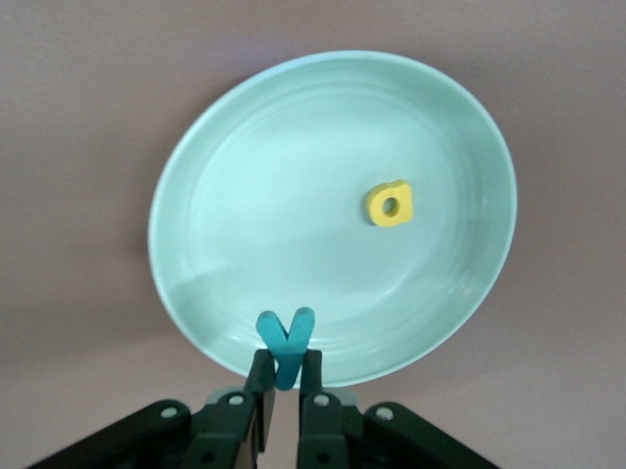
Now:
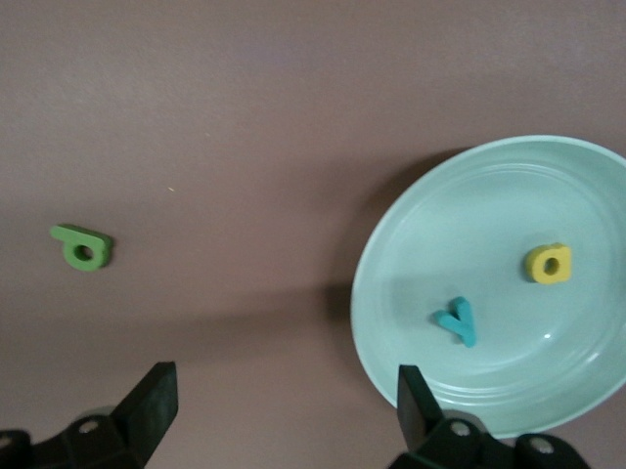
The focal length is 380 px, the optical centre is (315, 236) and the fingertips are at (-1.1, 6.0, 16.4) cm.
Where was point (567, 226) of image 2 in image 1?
[408, 160]
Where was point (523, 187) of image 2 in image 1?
[352, 116]
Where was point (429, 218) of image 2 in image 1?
[244, 159]
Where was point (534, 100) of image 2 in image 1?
[356, 3]
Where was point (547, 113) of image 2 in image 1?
[375, 22]
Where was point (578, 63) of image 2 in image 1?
out of view
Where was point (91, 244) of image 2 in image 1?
out of view
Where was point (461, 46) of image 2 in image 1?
out of view
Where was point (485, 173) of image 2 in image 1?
[305, 100]
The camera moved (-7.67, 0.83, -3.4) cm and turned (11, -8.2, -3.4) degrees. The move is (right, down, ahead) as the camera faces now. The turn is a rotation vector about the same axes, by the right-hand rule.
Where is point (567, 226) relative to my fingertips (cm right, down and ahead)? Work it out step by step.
In image 1: (408, 160)
Lens distortion: small
Corrected for the turn = (408, 160) rotated by (-11, 8.2, 3.4) degrees = (468, 240)
Disparity in x = 468 - 567 = -99 px
Pixels from centre = 468 - 315 = 153 px
Depth = (focal length × move right - pixels from centre × move ahead) / disparity = (380 × (-7.67) - 153 × (-3.4)) / (-99) = (-2914.6 - (-520.2)) / (-99) = -2394.4 / (-99) = 24.2 cm
Right of the camera ≈ 16.3 cm
Down from the camera ≈ -0.6 cm
Offset = (right, down, depth) - fingertips = (16.3, -0.6, 24.2) - (-1.1, 6.0, 16.4) = (17.4, -6.6, 7.8) cm
Would closing now pinch that exact spot? no
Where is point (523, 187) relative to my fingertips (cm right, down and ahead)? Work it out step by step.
In image 1: (352, 116)
Lens distortion: small
Corrected for the turn = (352, 116) rotated by (-11, 8.2, 3.4) degrees = (410, 195)
Disparity in x = 410 - 523 = -113 px
Pixels from centre = 410 - 315 = 95 px
Depth = (focal length × move right - pixels from centre × move ahead) / disparity = (380 × (-7.67) - 95 × (-3.4)) / (-113) = (-2914.6 - (-323)) / (-113) = -2591.6 / (-113) = 22.9 cm
Right of the camera ≈ 12.7 cm
Down from the camera ≈ -3.0 cm
Offset = (right, down, depth) - fingertips = (12.7, -3.0, 22.9) - (-1.1, 6.0, 16.4) = (13.8, -9.0, 6.5) cm
Would closing now pinch that exact spot? no
